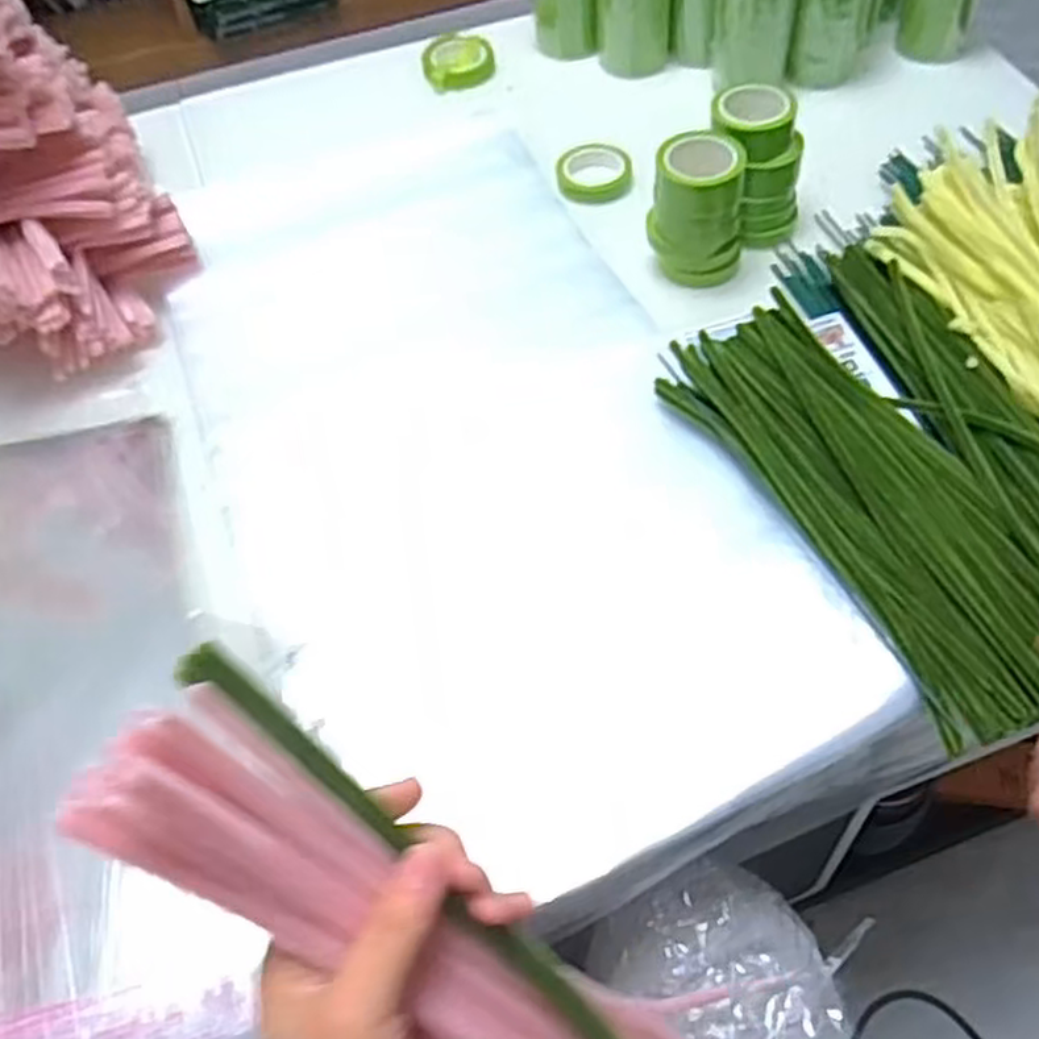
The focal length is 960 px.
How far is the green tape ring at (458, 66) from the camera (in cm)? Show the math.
Edges: (421, 63), (496, 63)
Physical size ≈ 6.6 cm
Size in pixels = 496 − 421 = 75 px
Depth = focal length × physical size / size in pixels = 960 × 6.6 / 75 = 84.5 cm
